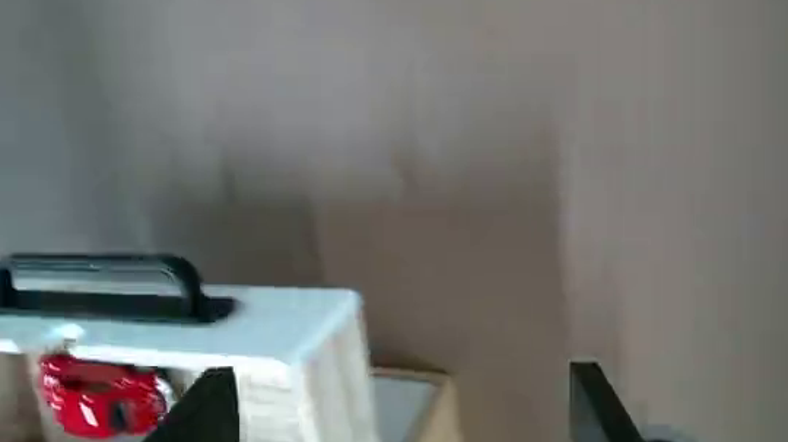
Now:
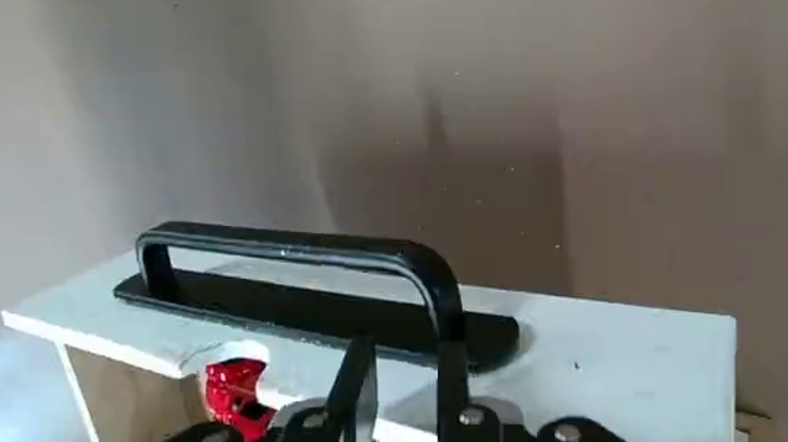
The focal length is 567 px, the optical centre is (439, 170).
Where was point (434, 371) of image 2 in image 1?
[178, 327]
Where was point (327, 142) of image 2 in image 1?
[151, 195]
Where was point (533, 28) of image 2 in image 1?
[285, 119]
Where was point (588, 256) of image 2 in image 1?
[333, 271]
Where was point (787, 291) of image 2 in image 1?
[445, 285]
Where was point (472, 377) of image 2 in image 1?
[199, 326]
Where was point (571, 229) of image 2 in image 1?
[320, 253]
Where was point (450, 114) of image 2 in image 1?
[237, 175]
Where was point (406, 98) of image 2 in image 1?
[207, 163]
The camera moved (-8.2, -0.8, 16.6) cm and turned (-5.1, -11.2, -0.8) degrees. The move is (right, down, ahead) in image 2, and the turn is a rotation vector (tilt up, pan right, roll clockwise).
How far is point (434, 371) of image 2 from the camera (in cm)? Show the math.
In image 1: (178, 327)
Lens distortion: small
With the camera's turn undone = (178, 327) rotated by (5.1, 11.2, 0.8) degrees = (305, 263)
Parallax in x = 305 - 434 = -129 px
Pixels from centre = 305 - 439 = -134 px
Depth = (focal length * move right - pixels from centre * move ahead) / parallax = (567 * (-8.2) - (-134) * 16.6) / (-129) = (-4649.4 - (-2224.4)) / (-129) = -2425 / (-129) = 18.8 cm
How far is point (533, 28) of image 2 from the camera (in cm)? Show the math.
In image 1: (285, 119)
Lens distortion: small
With the camera's turn undone = (285, 119) rotated by (5.1, 11.2, 0.8) degrees = (399, 69)
Parallax in x = 399 - 533 = -134 px
Pixels from centre = 399 - 439 = -40 px
Depth = (focal length * move right - pixels from centre * move ahead) / parallax = (567 * (-8.2) - (-40) * 16.6) / (-134) = (-4649.4 - (-664)) / (-134) = -3985.4 / (-134) = 29.7 cm
